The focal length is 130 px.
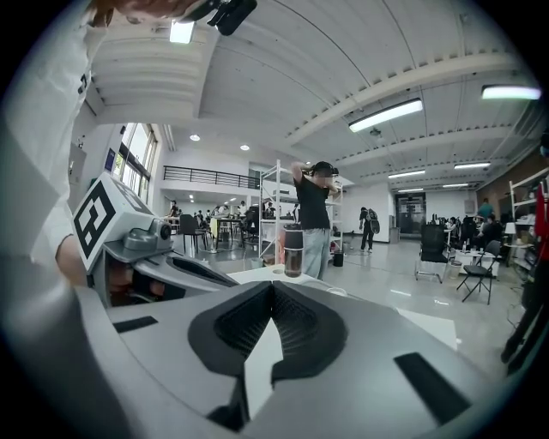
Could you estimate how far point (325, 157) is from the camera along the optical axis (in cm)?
366.5

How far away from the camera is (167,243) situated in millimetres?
132

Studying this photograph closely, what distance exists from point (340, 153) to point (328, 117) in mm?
1877

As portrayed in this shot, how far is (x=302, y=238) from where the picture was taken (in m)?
0.60

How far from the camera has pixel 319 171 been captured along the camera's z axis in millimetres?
1290

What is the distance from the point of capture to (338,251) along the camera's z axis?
289.5cm

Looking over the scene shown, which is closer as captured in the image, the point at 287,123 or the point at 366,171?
the point at 287,123

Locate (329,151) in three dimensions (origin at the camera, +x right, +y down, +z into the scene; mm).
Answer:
(1570, -1907, 3293)

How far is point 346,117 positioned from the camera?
1.93 m

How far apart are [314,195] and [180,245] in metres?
3.75

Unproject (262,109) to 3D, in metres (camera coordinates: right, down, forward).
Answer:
(-0.209, -1.948, 1.914)

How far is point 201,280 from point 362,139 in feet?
12.42

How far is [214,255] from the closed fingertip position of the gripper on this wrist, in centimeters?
293.6

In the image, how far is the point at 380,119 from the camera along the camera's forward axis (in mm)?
1352

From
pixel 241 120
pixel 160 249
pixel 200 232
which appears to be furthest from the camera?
pixel 200 232

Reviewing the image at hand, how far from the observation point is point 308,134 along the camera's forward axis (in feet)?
7.69

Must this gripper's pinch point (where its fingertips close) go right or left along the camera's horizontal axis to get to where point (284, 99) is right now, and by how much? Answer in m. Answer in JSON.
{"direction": "right", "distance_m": 0.167}

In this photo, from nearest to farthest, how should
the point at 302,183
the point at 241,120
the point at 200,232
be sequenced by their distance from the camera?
the point at 302,183 < the point at 241,120 < the point at 200,232

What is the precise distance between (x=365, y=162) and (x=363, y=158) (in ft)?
2.32

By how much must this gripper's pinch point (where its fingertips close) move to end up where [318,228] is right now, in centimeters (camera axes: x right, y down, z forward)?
(45.5, 5.2, 117.2)

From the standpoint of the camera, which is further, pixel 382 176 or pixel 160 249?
pixel 382 176

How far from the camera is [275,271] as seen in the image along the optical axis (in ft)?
2.18

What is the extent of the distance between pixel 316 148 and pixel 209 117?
272.2cm

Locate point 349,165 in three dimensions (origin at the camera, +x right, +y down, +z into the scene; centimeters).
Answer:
(265.6, -185.9, 405.0)

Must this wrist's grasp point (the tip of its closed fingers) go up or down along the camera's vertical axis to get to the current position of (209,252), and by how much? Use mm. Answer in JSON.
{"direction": "down", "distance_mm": 747}

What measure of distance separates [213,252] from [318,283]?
2.78m

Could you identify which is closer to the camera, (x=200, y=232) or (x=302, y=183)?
(x=302, y=183)
